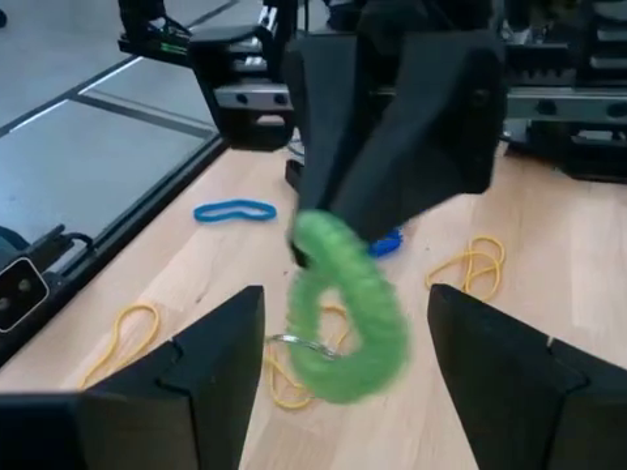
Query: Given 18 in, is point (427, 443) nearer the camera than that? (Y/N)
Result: Y
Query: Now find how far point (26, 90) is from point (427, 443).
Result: Just about 106.3 in.
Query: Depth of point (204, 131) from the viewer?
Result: Approximately 80.4 in.
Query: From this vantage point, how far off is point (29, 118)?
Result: 81.2 in from the camera.
